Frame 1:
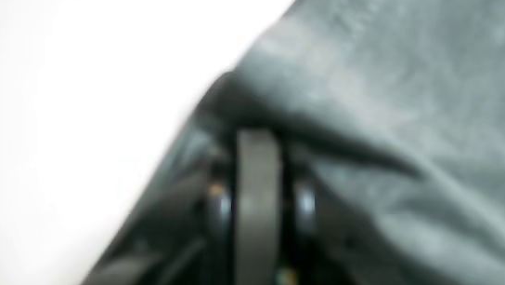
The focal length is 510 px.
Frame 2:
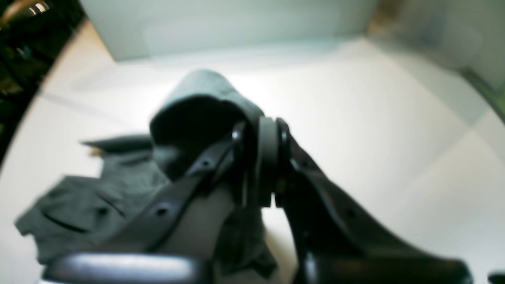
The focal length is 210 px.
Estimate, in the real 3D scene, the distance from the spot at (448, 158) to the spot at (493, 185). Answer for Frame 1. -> Approx. 13 mm
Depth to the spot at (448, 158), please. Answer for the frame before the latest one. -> Approx. 125 mm
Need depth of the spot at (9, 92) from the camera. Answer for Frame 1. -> Approx. 128 mm
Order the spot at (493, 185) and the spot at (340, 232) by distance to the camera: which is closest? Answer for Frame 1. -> The spot at (340, 232)
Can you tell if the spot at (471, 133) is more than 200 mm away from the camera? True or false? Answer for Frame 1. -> False
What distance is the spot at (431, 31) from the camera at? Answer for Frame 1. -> Approx. 133 mm
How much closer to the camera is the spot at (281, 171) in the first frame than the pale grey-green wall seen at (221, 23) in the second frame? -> 444 mm
